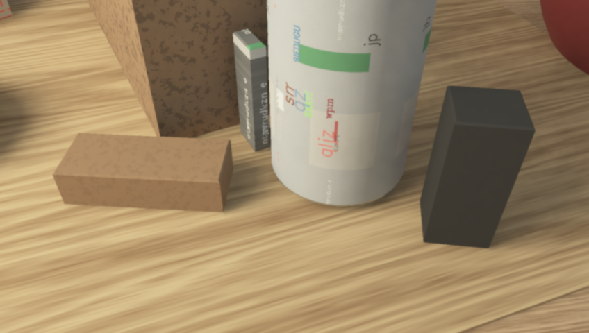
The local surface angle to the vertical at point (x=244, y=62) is 0 deg.
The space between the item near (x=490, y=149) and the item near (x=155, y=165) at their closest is 0.090 meters.
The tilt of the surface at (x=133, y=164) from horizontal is 0 deg.
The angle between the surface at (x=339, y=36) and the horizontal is 90 deg.
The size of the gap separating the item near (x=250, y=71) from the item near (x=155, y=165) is 0.017 meters.
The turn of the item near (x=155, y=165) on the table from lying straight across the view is 4 deg.
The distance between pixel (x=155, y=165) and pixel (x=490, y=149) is 0.140 meters.
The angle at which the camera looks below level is 41 deg.
